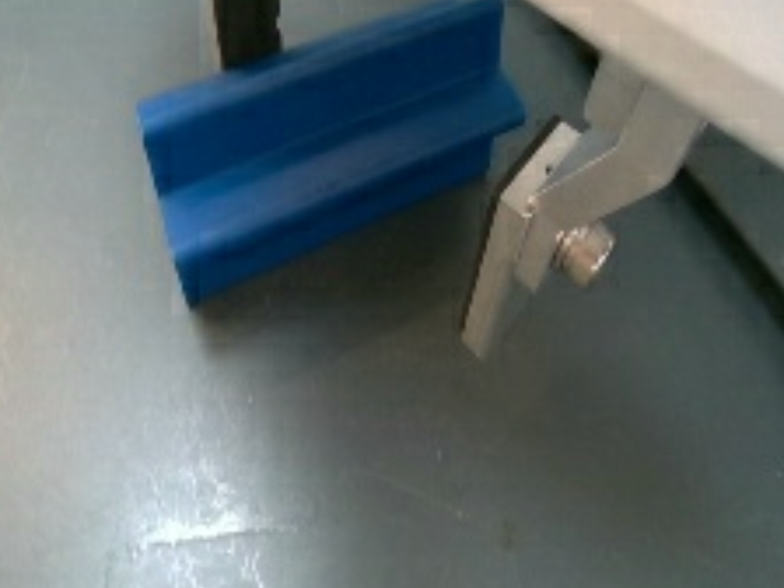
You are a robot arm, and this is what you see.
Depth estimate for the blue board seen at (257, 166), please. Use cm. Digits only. 14.5
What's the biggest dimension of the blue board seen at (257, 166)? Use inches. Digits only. 3.9
